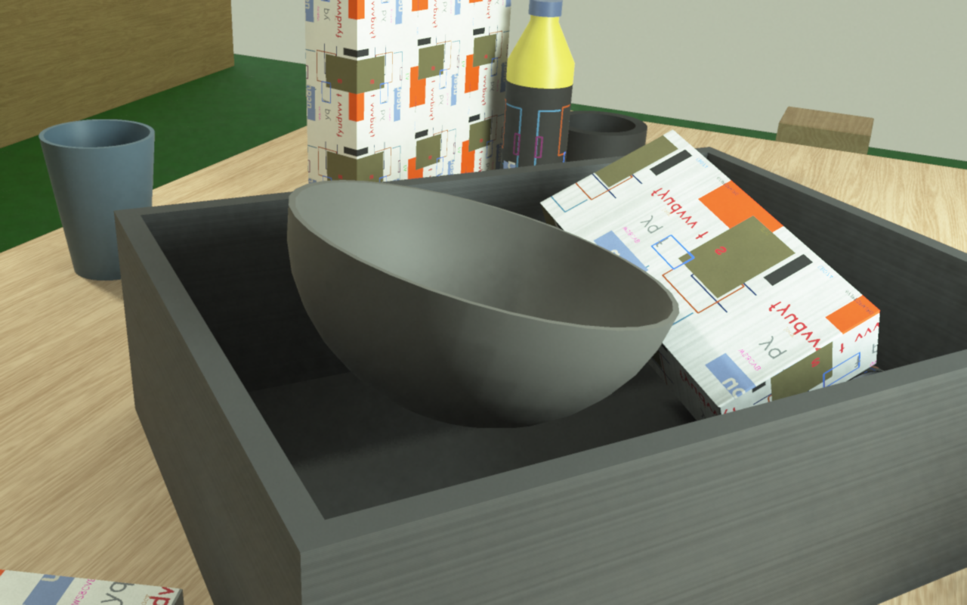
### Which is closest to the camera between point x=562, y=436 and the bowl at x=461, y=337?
the bowl at x=461, y=337

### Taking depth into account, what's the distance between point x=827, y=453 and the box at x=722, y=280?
roughly 5.1 inches

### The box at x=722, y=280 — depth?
roughly 19.4 inches

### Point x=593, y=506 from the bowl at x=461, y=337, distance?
roughly 3.2 inches

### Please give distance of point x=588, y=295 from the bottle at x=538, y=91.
roughly 16.6 inches

